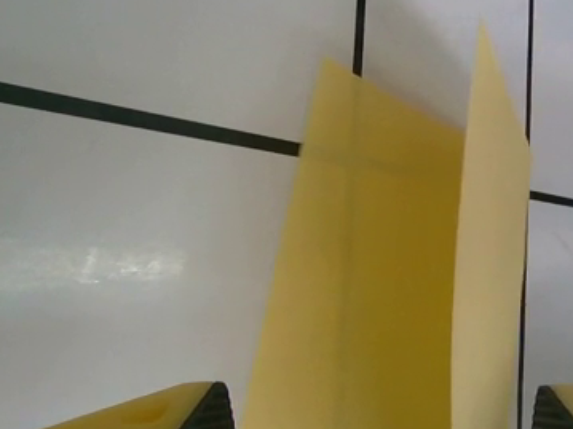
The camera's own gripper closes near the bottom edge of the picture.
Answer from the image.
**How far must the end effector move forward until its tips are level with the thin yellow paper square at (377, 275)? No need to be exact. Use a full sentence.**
In the gripper's forward direction, the gap from the tips to the thin yellow paper square at (377, 275) measures 0.09 meters.

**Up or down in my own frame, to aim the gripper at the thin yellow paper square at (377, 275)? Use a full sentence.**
In the gripper's frame, pointing straight at the thin yellow paper square at (377, 275) requires the gripper to move down.

